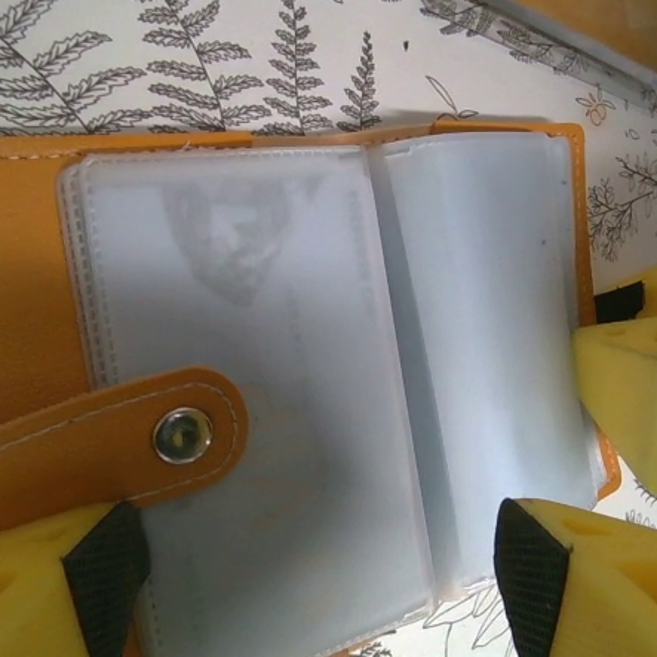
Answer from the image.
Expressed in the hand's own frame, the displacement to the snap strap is 4 centimetres to the left, 2 centimetres up and 0 centimetres back.
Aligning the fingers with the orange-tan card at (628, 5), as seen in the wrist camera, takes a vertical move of 8 centimetres up.
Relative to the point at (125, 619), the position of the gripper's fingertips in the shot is higher.
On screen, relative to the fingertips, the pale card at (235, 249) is higher.
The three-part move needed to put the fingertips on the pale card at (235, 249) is 1 centimetre to the left, 4 centimetres up and 3 centimetres forward.
